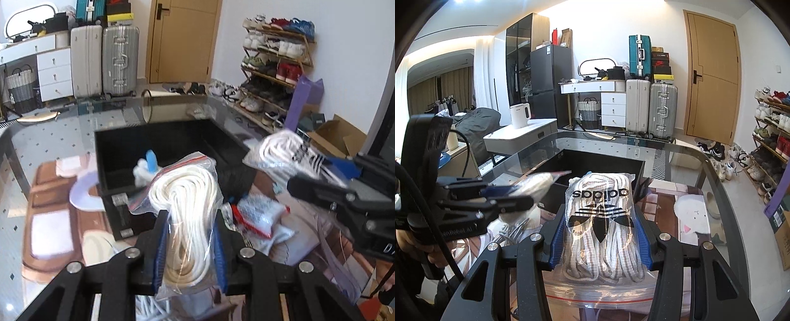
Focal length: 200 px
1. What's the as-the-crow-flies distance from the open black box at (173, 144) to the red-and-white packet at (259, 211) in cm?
15.5 cm
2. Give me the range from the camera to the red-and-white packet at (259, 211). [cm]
20.9 cm
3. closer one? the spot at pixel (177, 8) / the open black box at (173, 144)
the open black box at (173, 144)
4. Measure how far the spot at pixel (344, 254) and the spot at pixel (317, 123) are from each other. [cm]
131.6 cm
